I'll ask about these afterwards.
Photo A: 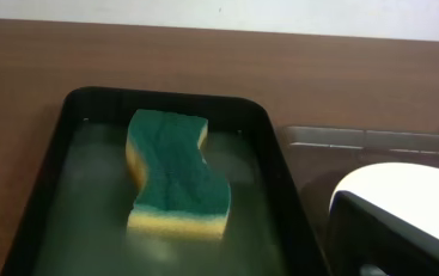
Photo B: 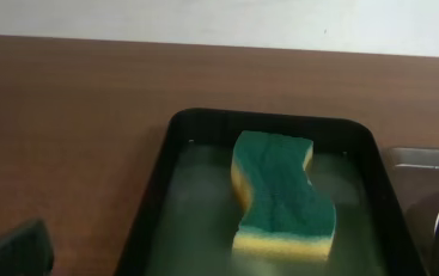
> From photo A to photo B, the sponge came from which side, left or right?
left
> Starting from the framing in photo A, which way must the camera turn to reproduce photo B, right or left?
left
